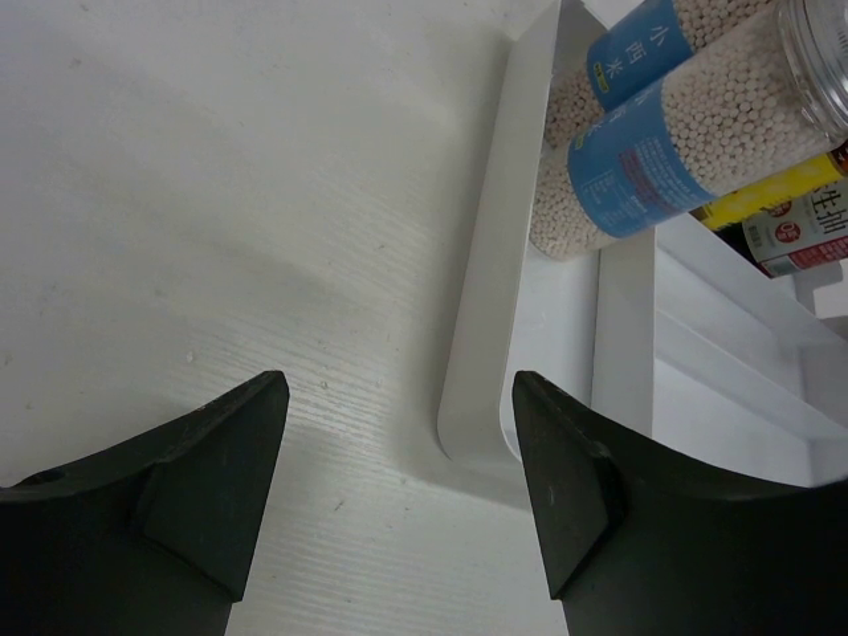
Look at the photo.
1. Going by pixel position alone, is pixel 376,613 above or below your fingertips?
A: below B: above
A
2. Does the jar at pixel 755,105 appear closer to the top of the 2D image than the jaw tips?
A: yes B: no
A
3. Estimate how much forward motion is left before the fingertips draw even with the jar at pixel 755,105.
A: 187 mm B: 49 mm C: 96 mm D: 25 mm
C
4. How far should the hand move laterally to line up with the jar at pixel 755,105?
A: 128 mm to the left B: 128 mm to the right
B
